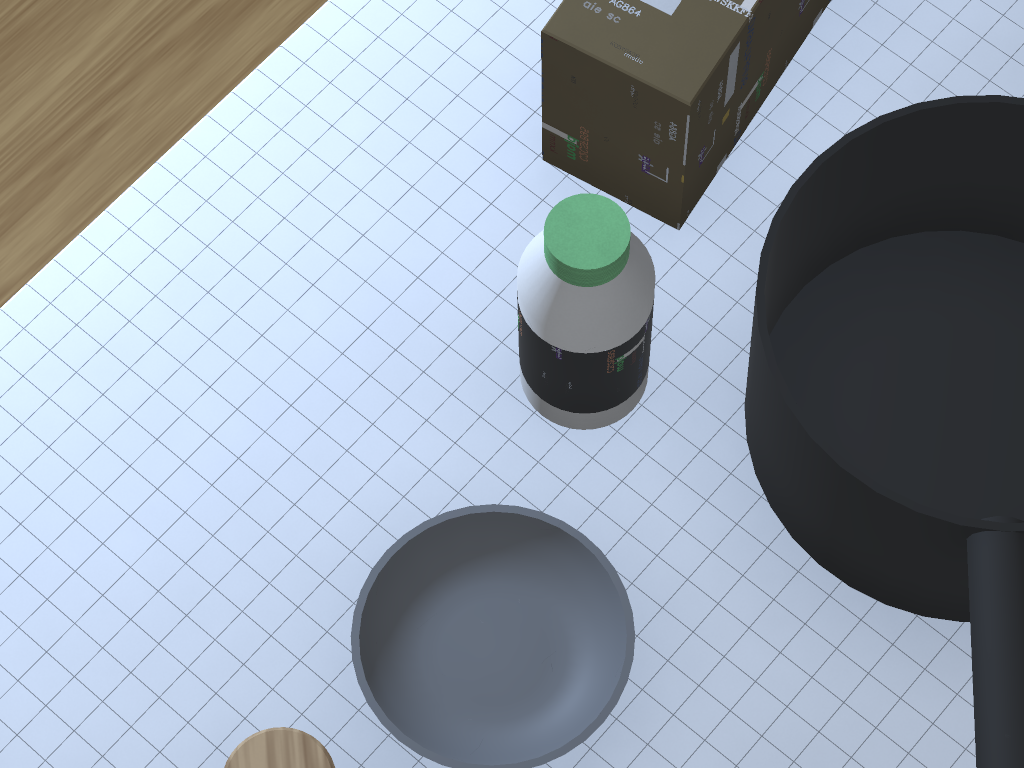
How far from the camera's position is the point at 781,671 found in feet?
2.95

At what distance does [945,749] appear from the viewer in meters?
0.89

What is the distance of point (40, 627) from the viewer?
0.91m

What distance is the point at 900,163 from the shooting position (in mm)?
920

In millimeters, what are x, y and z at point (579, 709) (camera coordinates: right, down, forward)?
(24, 116, 884)

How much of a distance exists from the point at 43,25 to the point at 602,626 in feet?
4.04

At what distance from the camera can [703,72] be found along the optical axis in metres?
0.90

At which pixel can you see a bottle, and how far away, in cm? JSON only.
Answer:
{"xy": [585, 314], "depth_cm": 86.6}

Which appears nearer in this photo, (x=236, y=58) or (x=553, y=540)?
(x=553, y=540)

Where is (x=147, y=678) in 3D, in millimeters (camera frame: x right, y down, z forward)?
(-133, 108, 902)

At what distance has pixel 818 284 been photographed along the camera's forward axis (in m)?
0.96

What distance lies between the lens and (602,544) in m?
0.92

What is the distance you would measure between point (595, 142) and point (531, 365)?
3.91 inches

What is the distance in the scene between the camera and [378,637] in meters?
0.90

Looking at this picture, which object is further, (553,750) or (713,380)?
(713,380)

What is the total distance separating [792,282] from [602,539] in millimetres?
123

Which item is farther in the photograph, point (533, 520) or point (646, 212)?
point (646, 212)

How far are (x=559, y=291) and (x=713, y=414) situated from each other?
110 millimetres
